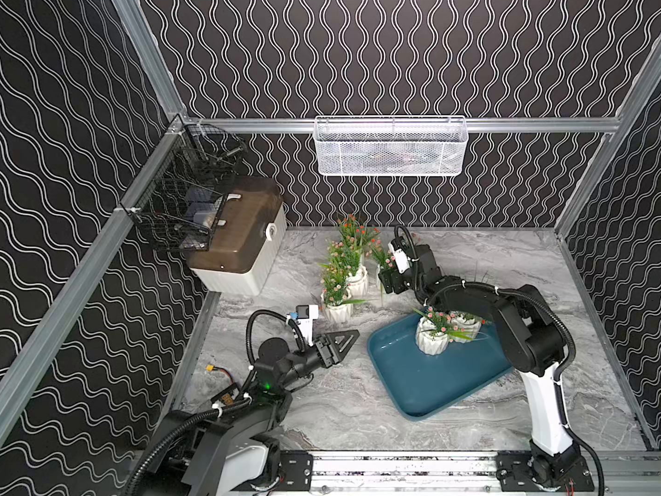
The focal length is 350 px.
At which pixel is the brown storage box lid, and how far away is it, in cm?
(256, 201), 101.1 cm
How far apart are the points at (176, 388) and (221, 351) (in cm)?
15.2
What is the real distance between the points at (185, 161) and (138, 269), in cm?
37.6
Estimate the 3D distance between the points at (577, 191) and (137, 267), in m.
1.26
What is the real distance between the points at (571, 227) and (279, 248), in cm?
101.5
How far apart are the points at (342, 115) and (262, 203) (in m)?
0.34
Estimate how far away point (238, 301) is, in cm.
103.6
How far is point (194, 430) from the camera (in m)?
0.48
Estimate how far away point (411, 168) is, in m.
0.92
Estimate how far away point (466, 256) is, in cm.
116.6
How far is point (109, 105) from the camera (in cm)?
70.3
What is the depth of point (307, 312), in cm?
76.3
